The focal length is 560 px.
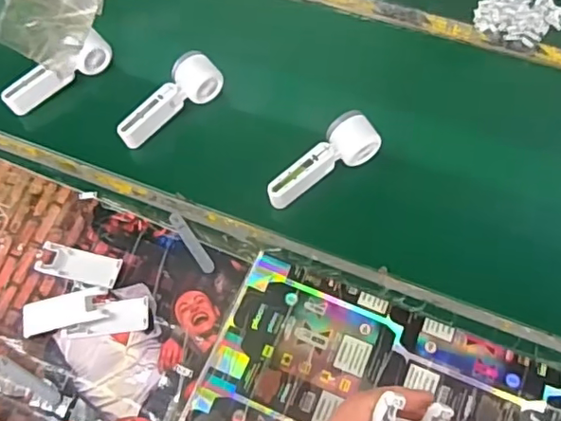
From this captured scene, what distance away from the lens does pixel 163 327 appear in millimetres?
669

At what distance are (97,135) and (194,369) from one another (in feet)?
1.422

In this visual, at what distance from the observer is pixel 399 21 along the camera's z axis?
87.1cm

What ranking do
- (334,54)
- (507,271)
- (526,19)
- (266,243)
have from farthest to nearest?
1. (507,271)
2. (334,54)
3. (526,19)
4. (266,243)

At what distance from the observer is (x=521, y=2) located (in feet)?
2.809

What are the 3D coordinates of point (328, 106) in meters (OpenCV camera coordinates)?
(0.085, -0.183, 0.989)

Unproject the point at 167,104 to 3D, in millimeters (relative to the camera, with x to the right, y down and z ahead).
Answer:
(-160, -149, 791)

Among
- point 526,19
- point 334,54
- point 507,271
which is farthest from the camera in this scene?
point 507,271

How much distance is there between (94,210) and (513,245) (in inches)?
28.71

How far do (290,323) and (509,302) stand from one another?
578mm

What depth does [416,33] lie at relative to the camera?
864 mm

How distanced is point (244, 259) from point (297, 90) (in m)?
0.409

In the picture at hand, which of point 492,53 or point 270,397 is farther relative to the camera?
point 492,53

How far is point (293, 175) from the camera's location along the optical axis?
2.376 feet

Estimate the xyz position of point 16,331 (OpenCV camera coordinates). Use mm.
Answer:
(-319, 146, 676)

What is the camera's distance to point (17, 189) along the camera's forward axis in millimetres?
756

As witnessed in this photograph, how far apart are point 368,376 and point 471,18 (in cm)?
56.3

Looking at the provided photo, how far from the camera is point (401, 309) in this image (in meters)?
0.660

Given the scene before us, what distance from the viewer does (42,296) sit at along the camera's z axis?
2.285 ft

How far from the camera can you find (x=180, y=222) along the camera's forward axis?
0.722m

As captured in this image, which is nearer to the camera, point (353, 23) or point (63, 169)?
point (63, 169)

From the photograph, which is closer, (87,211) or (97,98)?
(87,211)

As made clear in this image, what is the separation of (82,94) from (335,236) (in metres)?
0.453
